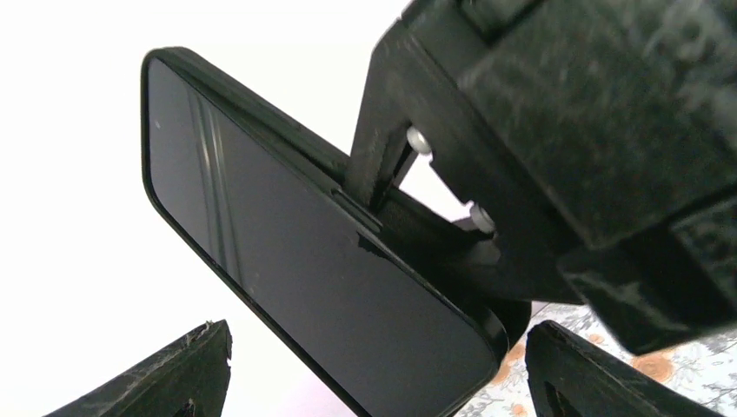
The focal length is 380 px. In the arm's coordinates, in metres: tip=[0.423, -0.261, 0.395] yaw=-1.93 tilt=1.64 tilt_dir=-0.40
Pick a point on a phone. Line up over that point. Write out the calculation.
Phone: at (402, 355)
Going straight down, the gripper lands at: (415, 399)
Offset right in the picture ≈ 0.001 m
Offset up in the picture ≈ 0.006 m
Picture right, in the arm's axes = (cos(yaw), sin(yaw)) = (cos(-1.93), sin(-1.93)) = (-0.352, -0.936)
Picture up, in the arm's axes = (-sin(yaw), cos(yaw)) = (0.936, -0.352)
Move = offset right · picture right + offset up · picture up = 0.001 · (-0.352, -0.936) + 0.006 · (0.936, -0.352) = (0.005, -0.003) m
New position = tip + move = (0.423, -0.261) + (0.005, -0.003) = (0.428, -0.264) m
Length of the move = √(0.005² + (-0.003)²) = 0.006 m
Already lined up (within 0.02 m)? 0.006 < 0.02, so yes
